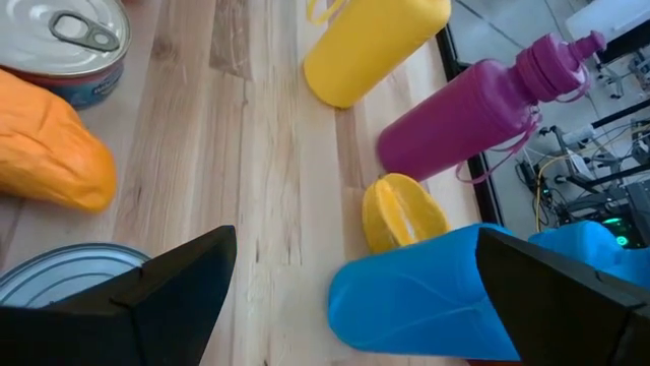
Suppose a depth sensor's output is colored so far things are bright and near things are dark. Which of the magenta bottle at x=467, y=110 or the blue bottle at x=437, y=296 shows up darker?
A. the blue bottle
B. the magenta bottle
A.
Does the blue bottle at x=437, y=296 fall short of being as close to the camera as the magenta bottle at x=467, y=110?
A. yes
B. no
B.
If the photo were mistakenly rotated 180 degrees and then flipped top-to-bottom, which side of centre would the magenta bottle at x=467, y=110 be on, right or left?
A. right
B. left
B.
